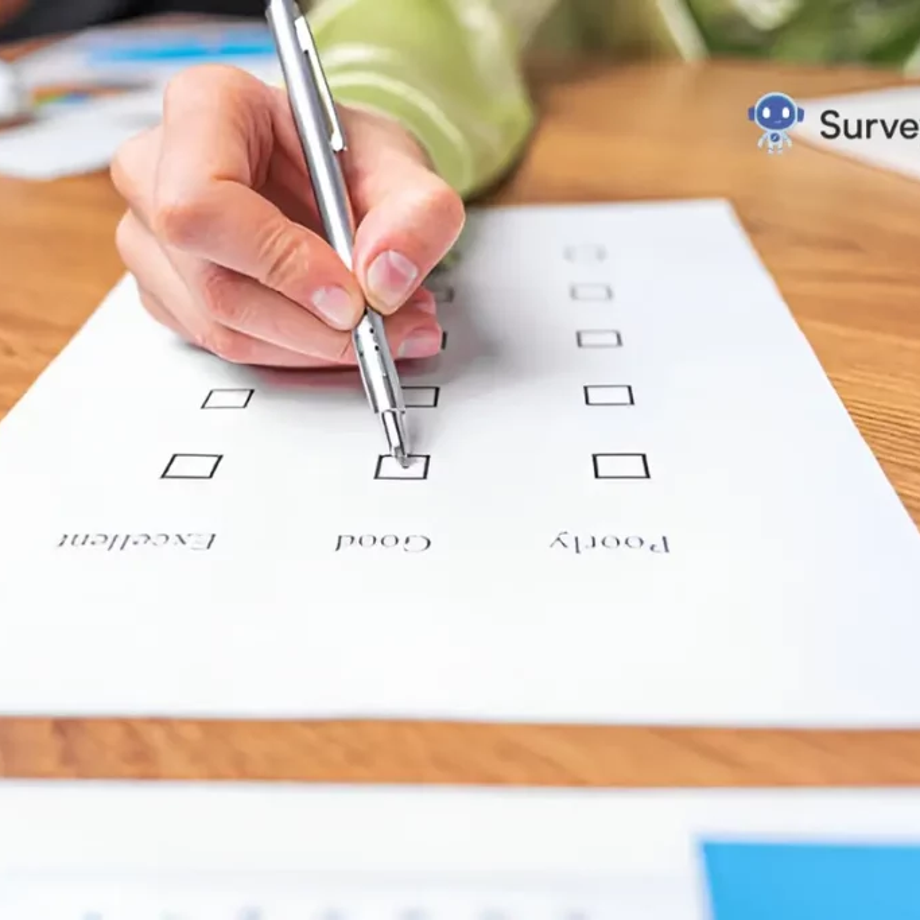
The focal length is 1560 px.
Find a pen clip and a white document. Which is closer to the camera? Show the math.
Pen clip: pixel (321, 84), depth: about 38.6 cm
White document: pixel (451, 569), depth: about 31.5 cm
Comparison: 31.5 < 38.6
Answer: white document
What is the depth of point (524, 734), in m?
0.28
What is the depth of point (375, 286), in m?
0.35
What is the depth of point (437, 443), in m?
0.35
